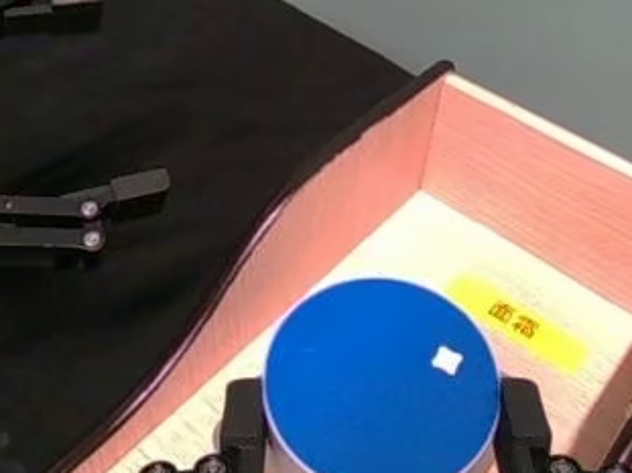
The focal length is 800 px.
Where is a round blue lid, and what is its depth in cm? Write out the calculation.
Location: (378, 372)
Endpoints: (263, 379), (498, 395)
Apparent size = √((498 - 263)² + (395 - 379)²) = 236 px
Actual size ≈ 4.5 cm
Distance = focal length · actual size / apparent size = 800 · 4.5 / 236 = 15.3 cm
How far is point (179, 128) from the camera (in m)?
0.452
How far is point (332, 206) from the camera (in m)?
0.250
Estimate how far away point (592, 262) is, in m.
0.271
